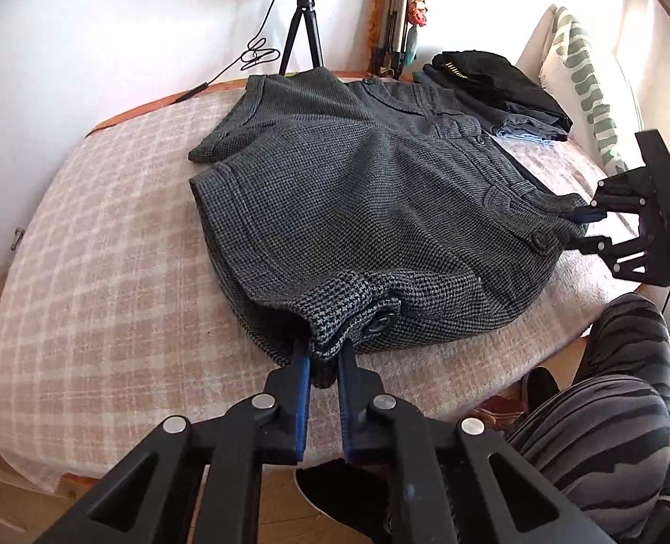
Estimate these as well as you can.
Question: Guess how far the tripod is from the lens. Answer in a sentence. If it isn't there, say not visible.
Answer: The tripod is at a depth of 38.5 centimetres.

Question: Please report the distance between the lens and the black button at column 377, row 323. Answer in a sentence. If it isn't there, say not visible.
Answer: The black button at column 377, row 323 has a depth from the camera of 13.7 centimetres.

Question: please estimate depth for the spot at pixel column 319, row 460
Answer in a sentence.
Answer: The spot at pixel column 319, row 460 is at a depth of 14.4 centimetres.

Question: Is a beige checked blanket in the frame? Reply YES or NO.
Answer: YES

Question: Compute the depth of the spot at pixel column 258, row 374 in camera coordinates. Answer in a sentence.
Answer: From the look of it, the spot at pixel column 258, row 374 is 16.9 centimetres from the camera.

